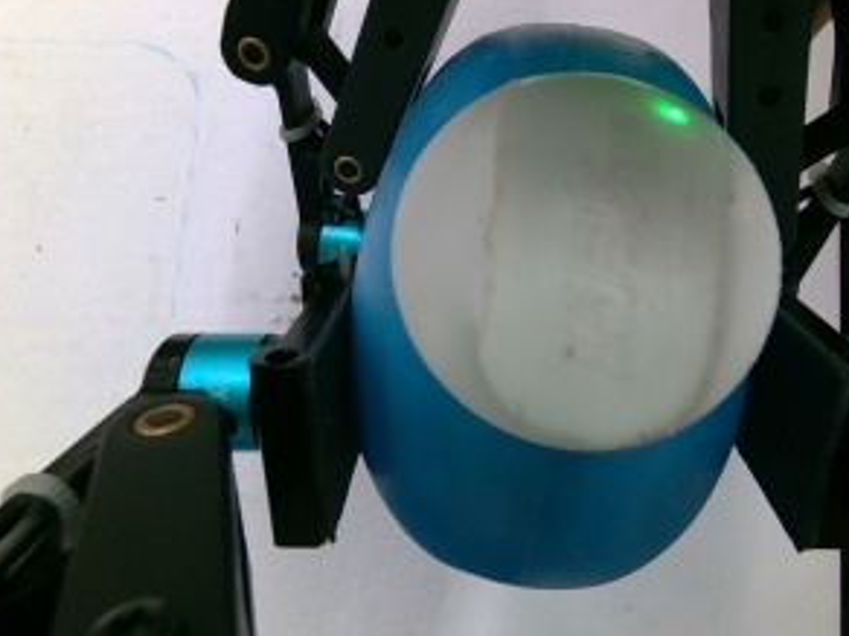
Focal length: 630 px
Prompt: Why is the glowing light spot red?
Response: It's green, not red.

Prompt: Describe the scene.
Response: A rounded blue object with a pale, flat round face sits between black gripper parts. The mechanism has shiny turquoise fittings and brass-coloured rings at its joints. Behind it is a whitish surface with a few faint marks.

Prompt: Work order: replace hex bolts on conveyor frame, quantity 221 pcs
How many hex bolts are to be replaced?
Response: The work order calls for 221 hex bolts.

Prompt: What's the real length of the object located at (582, 274), longest dimension? Reply in plain English.
Response: That's around 0.080 meters.

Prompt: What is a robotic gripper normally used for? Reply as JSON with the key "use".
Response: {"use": "grasping and holding objects"}

Prompt: Measure the width of the object located at (582, 274) from the image. Reply in plain English.
Response: 0.052 meters, roughly.

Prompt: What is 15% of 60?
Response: It's 9.

Prompt: What's the distance from my viewpoint to the object located at (582, 274)? Reply in plain English.
Response: Estimated at 0.067 meters.

